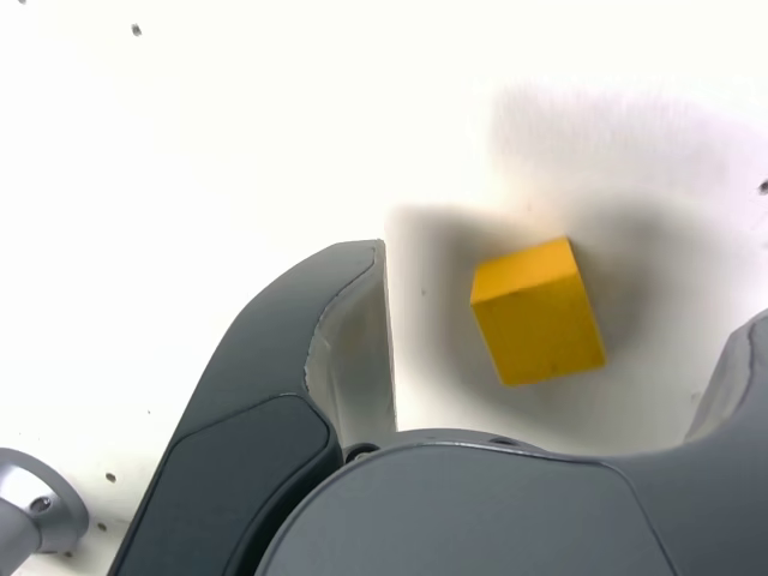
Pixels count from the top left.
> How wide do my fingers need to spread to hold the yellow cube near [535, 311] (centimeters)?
I'd say 4.1 cm.
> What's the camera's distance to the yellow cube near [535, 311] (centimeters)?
Its depth is about 17.9 cm.
